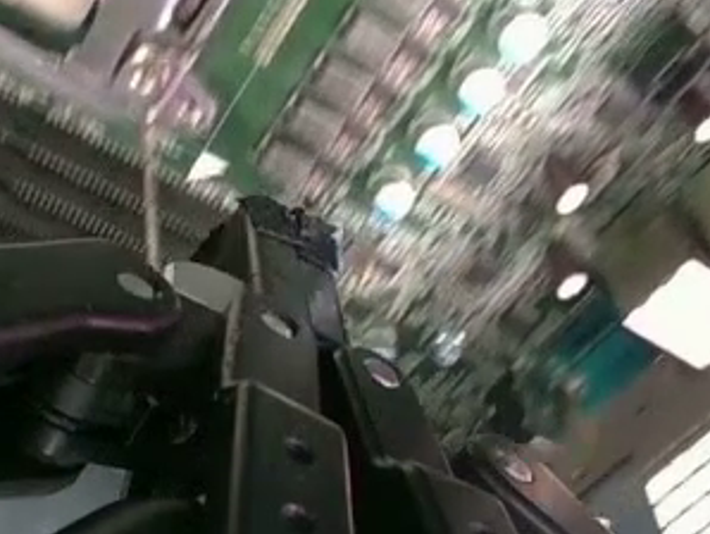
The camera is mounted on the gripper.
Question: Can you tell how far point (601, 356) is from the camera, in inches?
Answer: about 8.9 inches

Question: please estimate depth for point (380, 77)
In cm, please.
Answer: about 19.2 centimetres

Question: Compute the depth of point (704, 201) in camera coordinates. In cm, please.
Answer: about 20.3 centimetres

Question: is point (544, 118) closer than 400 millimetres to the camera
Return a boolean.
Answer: true

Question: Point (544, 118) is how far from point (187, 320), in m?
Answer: about 0.110 metres

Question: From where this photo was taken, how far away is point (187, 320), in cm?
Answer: about 11.6 centimetres

